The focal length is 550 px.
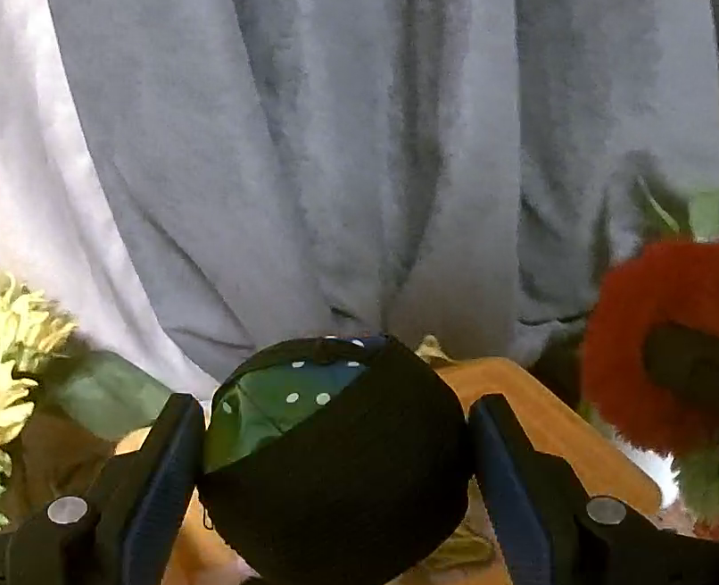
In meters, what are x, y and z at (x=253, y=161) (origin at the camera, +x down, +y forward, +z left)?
(-0.087, 0.353, 0.070)

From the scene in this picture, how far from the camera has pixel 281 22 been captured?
1.099 ft

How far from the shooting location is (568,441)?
33.4 cm

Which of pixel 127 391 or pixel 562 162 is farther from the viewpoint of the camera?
pixel 562 162

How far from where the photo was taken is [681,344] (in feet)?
0.454

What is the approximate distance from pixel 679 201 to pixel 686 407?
1.132ft

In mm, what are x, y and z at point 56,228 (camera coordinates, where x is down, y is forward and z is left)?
(-45, 359, 223)

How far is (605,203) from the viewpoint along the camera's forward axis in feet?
1.516

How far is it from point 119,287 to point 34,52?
21.1 centimetres

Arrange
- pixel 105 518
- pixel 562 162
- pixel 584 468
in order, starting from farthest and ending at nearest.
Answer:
1. pixel 562 162
2. pixel 584 468
3. pixel 105 518

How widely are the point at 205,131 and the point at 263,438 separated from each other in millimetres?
287

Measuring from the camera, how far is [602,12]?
373 millimetres

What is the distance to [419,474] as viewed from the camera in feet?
0.334

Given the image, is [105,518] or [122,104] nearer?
[105,518]

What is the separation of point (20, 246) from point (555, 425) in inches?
15.49

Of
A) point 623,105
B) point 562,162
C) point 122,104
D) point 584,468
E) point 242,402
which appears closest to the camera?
point 242,402

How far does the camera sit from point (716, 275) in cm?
14.2

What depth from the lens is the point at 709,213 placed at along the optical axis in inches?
15.63

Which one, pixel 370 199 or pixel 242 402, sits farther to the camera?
pixel 370 199

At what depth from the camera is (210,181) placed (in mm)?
359

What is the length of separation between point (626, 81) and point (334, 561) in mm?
429

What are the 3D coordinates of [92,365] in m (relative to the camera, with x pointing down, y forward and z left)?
(0.054, 0.357, 0.190)

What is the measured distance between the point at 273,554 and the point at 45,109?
15.76 inches
